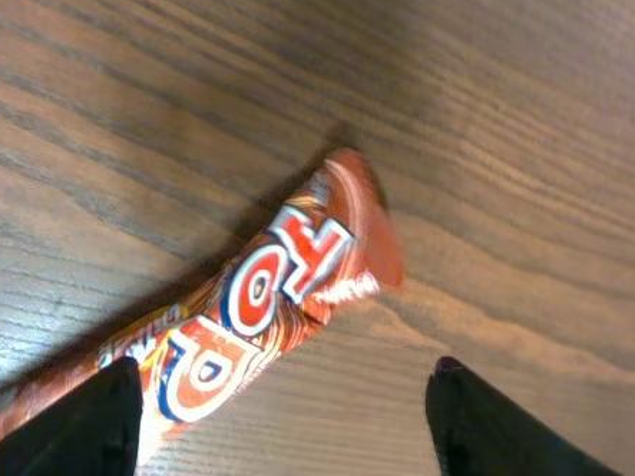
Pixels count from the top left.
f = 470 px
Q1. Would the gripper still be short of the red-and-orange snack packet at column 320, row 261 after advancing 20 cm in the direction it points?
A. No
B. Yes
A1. A. No

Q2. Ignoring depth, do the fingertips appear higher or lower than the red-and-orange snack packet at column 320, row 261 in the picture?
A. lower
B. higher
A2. A. lower

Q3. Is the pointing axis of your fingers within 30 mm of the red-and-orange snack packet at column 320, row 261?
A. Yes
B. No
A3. A. Yes

